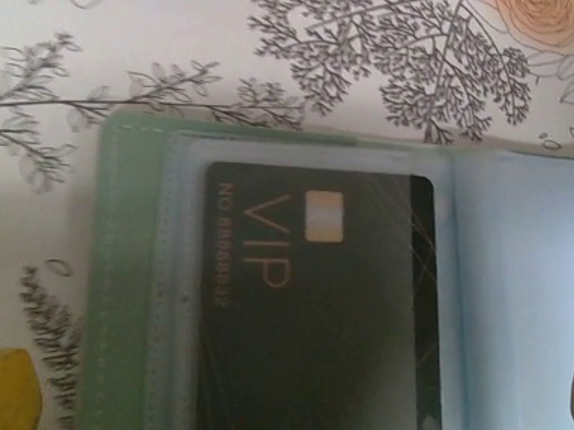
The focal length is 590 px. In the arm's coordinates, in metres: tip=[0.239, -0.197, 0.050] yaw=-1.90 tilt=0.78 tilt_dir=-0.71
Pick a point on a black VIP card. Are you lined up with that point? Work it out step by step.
Black VIP card: pixel (319, 420)
Where the gripper would land, going straight down: (280, 360)
Gap right in the image ~ 0.008 m
Gap up in the image ~ -0.012 m
Image right, in the arm's axes = (cos(yaw), sin(yaw)) = (cos(-1.90), sin(-1.90)) = (-0.323, -0.946)
Image up, in the arm's axes = (-sin(yaw), cos(yaw)) = (0.946, -0.323)
Move = gap right * image right + gap up * image up = 0.008 * (-0.323, -0.946) + (-0.012) * (0.946, -0.323) = (-0.014, -0.004) m
Target = tip + move = (0.239, -0.197) + (-0.014, -0.004) = (0.225, -0.201) m
Distance to move = sqrt((-0.014)**2 + (-0.004)**2) = 0.015 m
Lined up (within 0.02 m)? 0.015 < 0.02, so yes
